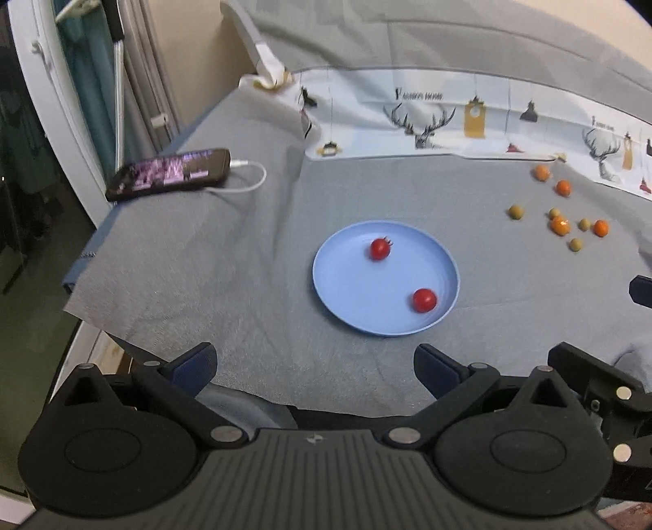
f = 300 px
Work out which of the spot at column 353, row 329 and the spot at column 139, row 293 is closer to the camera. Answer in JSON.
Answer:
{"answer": "spot at column 139, row 293"}
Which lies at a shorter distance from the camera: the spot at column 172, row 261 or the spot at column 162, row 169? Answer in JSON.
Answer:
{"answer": "spot at column 172, row 261"}
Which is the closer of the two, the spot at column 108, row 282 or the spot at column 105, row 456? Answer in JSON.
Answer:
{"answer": "spot at column 105, row 456"}
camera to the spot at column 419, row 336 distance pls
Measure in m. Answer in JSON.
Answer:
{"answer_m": 0.358}
